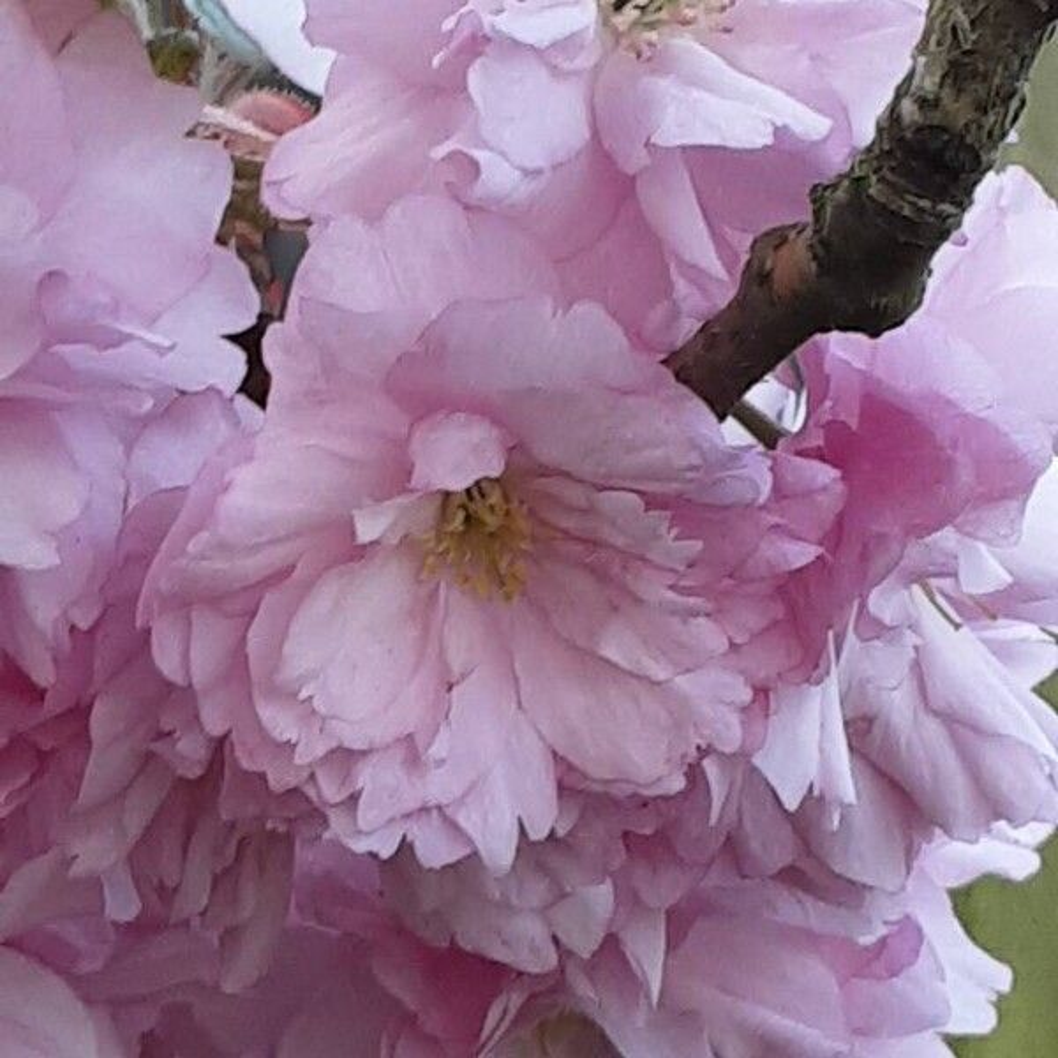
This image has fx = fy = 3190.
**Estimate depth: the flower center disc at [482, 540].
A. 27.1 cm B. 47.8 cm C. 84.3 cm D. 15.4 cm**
A

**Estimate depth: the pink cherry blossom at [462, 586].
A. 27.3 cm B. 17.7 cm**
A

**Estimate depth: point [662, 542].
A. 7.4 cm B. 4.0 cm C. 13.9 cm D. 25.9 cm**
D

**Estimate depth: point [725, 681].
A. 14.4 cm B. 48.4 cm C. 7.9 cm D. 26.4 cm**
D

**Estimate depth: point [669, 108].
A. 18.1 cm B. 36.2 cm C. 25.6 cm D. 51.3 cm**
C

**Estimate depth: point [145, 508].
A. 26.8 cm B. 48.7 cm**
A

